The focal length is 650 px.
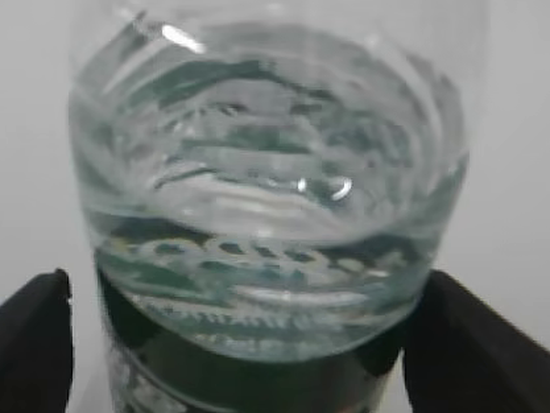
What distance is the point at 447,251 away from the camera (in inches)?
8.63

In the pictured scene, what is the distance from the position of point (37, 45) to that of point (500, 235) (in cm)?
20.9

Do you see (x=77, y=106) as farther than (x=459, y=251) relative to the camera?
Yes

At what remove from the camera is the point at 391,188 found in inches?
9.50

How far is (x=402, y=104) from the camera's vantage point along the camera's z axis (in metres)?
0.28

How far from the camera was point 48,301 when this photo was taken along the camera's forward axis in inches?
4.09

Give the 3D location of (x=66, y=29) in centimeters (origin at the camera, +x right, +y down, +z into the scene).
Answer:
(-9.8, -8.3, 29.5)

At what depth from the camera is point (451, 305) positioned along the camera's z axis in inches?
4.23

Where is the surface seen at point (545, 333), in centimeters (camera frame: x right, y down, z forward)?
(7.9, 3.7, 19.9)

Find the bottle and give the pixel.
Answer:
[271, 269]

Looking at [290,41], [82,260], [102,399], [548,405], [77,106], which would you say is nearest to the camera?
[548,405]

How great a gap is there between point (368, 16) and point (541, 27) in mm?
89

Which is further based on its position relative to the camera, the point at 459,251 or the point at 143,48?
the point at 143,48

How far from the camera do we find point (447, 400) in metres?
0.11

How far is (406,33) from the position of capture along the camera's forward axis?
12.79 inches

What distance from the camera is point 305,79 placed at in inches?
11.26

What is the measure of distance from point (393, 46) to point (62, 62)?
6.14 inches
